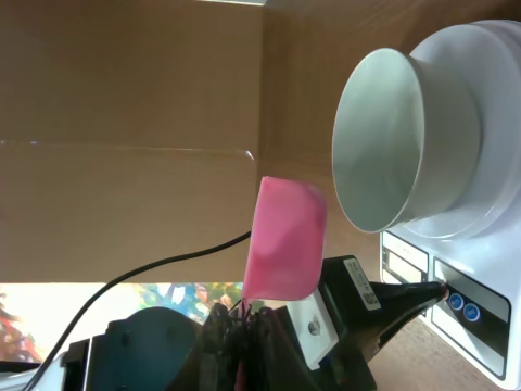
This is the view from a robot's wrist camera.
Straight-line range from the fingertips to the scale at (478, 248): 193mm.
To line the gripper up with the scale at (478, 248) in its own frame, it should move 144mm right and 52mm down.
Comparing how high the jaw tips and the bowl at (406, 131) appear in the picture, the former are lower.
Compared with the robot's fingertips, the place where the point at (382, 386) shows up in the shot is lower.
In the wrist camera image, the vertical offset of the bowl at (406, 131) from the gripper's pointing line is 4mm up.
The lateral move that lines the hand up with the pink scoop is 11mm right.
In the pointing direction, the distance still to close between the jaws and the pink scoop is 15mm.
